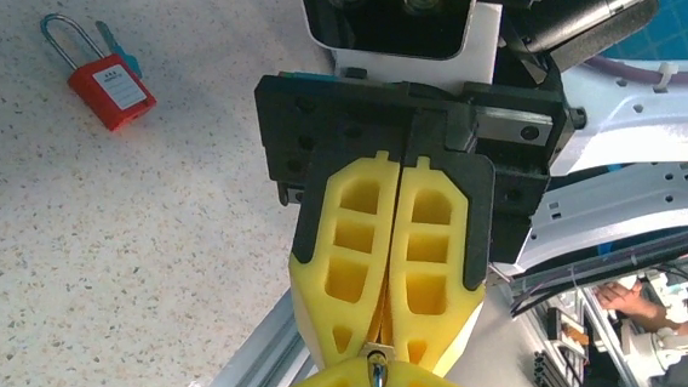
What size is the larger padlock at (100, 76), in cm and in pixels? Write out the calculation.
Actual size ≈ 9.2 cm
Opposite edges: (46, 16), (136, 117)
Size in the image = sqrt((136 - 46)^2 + (117 - 16)^2) = 135 px
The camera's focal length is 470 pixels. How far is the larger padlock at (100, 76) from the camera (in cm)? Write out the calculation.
Depth = focal length * actual size / size in the image = 470 * 9.2 / 135 = 32.0 cm
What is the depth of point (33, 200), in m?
0.29
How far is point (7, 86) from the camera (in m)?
0.30
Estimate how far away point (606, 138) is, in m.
0.27
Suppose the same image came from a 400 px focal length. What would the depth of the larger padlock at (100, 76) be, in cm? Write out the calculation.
Depth = focal length * actual size / size in the image = 400 * 9.2 / 135 = 27.3 cm
